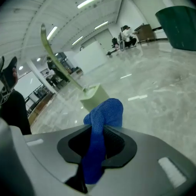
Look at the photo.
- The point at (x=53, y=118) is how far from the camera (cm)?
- 51.0 cm
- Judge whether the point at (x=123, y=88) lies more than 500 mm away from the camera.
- no
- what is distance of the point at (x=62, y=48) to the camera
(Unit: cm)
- 347.6 cm
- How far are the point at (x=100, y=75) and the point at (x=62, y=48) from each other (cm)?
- 576.5 cm
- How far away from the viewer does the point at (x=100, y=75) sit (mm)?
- 666 mm
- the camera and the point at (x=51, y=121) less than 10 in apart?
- no
